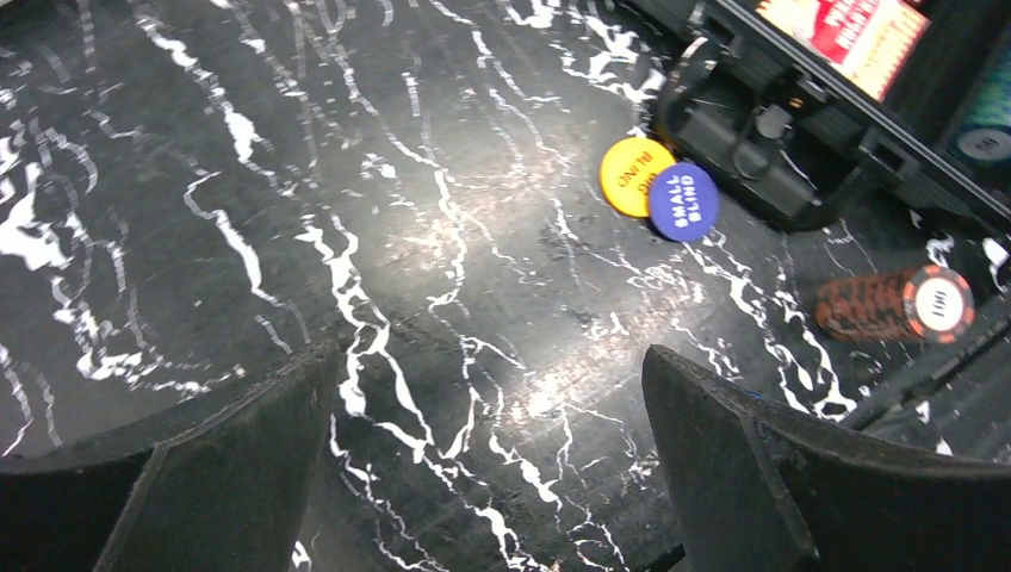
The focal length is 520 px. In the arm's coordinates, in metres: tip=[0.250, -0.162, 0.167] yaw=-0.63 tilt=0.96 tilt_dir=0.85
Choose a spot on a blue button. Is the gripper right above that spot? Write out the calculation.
Blue button: at (682, 191)
Going straight down, the gripper lands at: (457, 341)
Error right in the picture ≈ 0.135 m
Error up in the picture ≈ 0.091 m
Picture right, in the arm's axes = (cos(yaw), sin(yaw)) = (cos(-0.63), sin(-0.63)) = (0.808, -0.589)
Picture up, in the arm's axes = (-sin(yaw), cos(yaw)) = (0.589, 0.808)
Move = error right × picture right + error up × picture up = 0.135 × (0.808, -0.589) + 0.091 × (0.589, 0.808) = (0.163, -0.006) m
New position = tip + move = (0.250, -0.162) + (0.163, -0.006) = (0.413, -0.168) m
Length of the move = √(0.163² + (-0.006)²) = 0.163 m
Lined up (within 0.02 m)? 0.163 ≥ 0.02, so no
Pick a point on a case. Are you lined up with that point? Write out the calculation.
Case: at (801, 145)
Going straight down, the gripper lands at: (457, 341)
Error right in the picture ≈ 0.221 m
Error up in the picture ≈ 0.126 m
Picture right, in the arm's axes = (cos(yaw), sin(yaw)) = (cos(-0.63), sin(-0.63)) = (0.808, -0.589)
Picture up, in the arm's axes = (-sin(yaw), cos(yaw)) = (0.589, 0.808)
Move = error right × picture right + error up × picture up = 0.221 × (0.808, -0.589) + 0.126 × (0.589, 0.808) = (0.253, -0.028) m
New position = tip + move = (0.250, -0.162) + (0.253, -0.028) = (0.503, -0.190) m
Length of the move = √(0.253² + (-0.028)²) = 0.255 m
Lined up (within 0.02 m)? 0.255 ≥ 0.02, so no
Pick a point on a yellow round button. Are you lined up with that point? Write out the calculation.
Yellow round button: at (637, 160)
Going straight down, the gripper lands at: (457, 341)
Error right in the picture ≈ 0.108 m
Error up in the picture ≈ 0.110 m
Picture right, in the arm's axes = (cos(yaw), sin(yaw)) = (cos(-0.63), sin(-0.63)) = (0.808, -0.589)
Picture up, in the arm's axes = (-sin(yaw), cos(yaw)) = (0.589, 0.808)
Move = error right × picture right + error up × picture up = 0.108 × (0.808, -0.589) + 0.110 × (0.589, 0.808) = (0.152, 0.025) m
New position = tip + move = (0.250, -0.162) + (0.152, 0.025) = (0.402, -0.137) m
Length of the move = √(0.152² + 0.025²) = 0.154 m
Lined up (within 0.02 m)? 0.154 ≥ 0.02, so no
